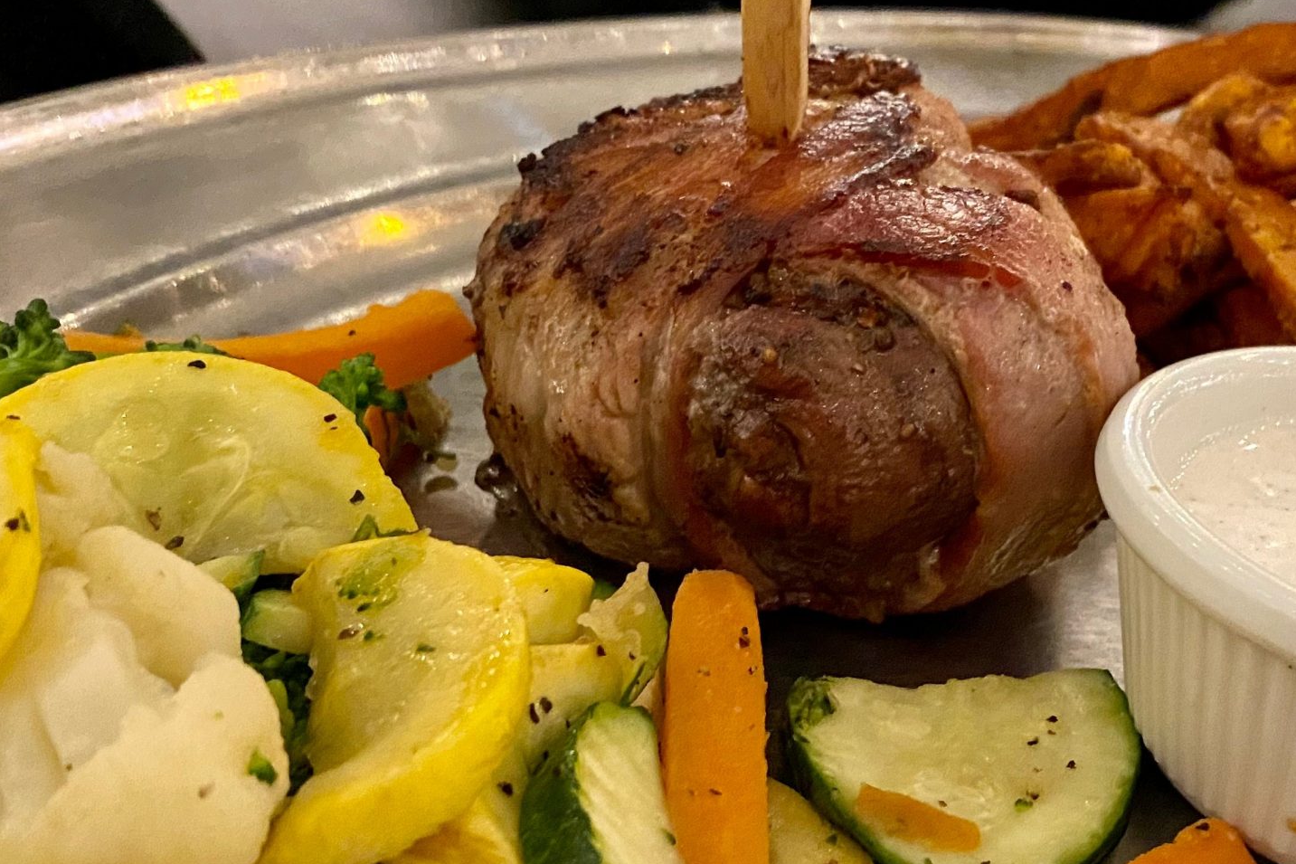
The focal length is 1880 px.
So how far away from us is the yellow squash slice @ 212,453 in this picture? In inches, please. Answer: 7.8
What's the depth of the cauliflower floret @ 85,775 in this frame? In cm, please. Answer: 15.3
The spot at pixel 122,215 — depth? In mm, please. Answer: 306
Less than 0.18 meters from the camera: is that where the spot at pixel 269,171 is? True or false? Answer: false
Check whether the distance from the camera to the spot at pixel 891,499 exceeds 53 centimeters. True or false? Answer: false
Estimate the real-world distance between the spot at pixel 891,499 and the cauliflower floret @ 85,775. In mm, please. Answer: 98
